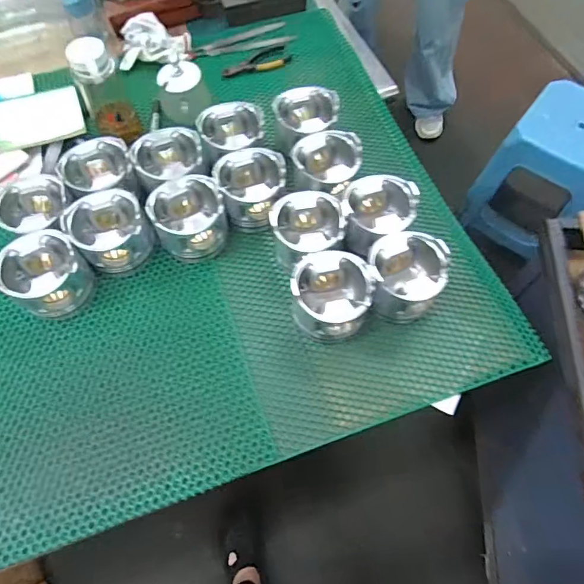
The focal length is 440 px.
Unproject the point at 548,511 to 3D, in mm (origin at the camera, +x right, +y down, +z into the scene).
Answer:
(446, 383, 767)

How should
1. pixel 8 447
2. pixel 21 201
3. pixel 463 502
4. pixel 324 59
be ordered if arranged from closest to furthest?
1. pixel 8 447
2. pixel 21 201
3. pixel 324 59
4. pixel 463 502

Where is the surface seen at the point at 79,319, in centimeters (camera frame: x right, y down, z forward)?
(-33.0, 4.2, 68.2)

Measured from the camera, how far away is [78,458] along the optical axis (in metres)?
0.59

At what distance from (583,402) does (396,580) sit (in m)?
0.73

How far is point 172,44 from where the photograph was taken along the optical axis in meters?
0.90

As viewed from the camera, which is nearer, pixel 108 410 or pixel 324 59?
pixel 108 410

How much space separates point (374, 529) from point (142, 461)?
0.78 m

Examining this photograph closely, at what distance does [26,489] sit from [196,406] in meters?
0.24

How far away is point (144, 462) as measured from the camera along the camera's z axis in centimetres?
59.4

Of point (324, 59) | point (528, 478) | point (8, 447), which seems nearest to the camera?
point (8, 447)

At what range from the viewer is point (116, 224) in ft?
2.31

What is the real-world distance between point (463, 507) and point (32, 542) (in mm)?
943

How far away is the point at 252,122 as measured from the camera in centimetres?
77.3

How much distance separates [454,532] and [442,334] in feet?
2.20

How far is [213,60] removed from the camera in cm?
90.5

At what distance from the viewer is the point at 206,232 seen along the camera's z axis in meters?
0.69

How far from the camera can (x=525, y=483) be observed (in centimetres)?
84.5

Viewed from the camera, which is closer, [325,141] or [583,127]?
[325,141]

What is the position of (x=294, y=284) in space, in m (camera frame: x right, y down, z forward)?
(0.004, -0.010, 0.602)

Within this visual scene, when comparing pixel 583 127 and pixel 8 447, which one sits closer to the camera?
pixel 8 447

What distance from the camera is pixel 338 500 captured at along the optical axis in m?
1.18

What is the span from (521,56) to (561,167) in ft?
3.60
